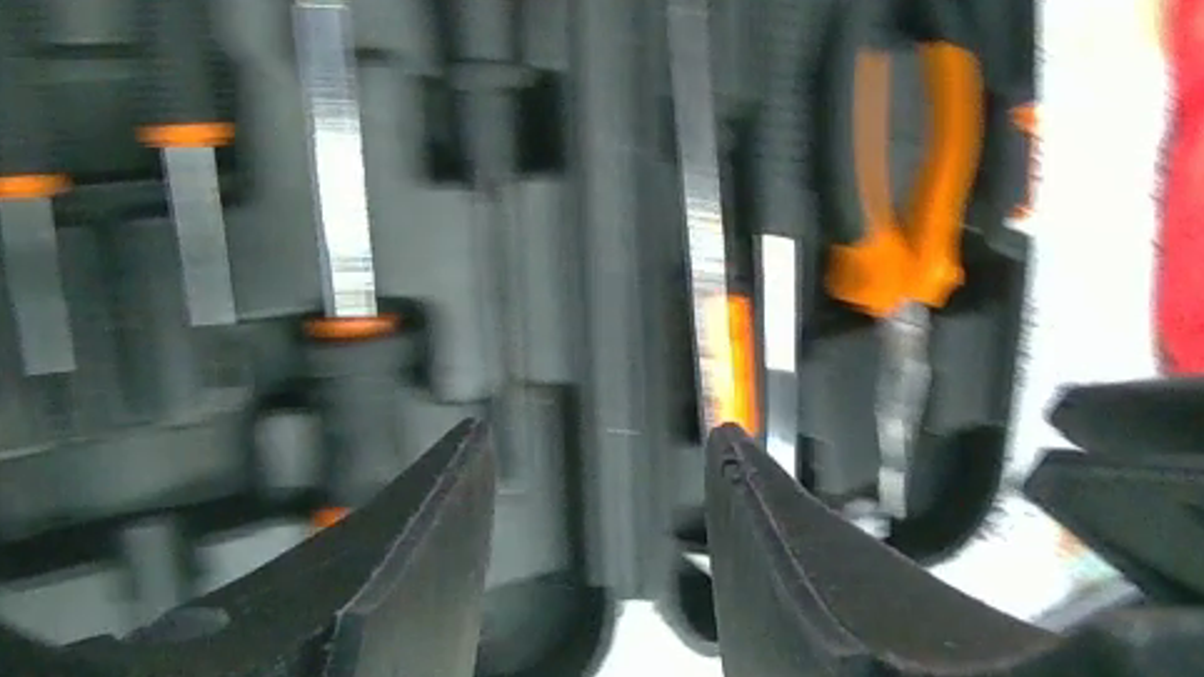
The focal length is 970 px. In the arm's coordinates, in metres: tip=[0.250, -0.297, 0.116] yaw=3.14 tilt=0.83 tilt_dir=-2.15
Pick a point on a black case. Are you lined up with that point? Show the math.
Black case: at (201, 430)
Where the gripper would land, going straight down: (414, 337)
Gap right in the picture ≈ -0.044 m
Gap up in the picture ≈ -0.019 m
Picture right, in the arm's axes = (cos(yaw), sin(yaw)) = (cos(3.14), sin(3.14)) = (-1.000, 0.002)
Picture up, in the arm's axes = (-sin(yaw), cos(yaw)) = (-0.002, -1.000)
Move = gap right × picture right + gap up × picture up = -0.044 × (-1.000, 0.002) + (-0.019) × (-0.002, -1.000) = (0.044, 0.019) m
Goal = tip + move = (0.250, -0.297) + (0.044, 0.019) = (0.294, -0.278) m
Length of the move = √(0.044² + 0.019²) = 0.048 m
Lined up (within 0.02 m)? 0.048 ≥ 0.02, so no
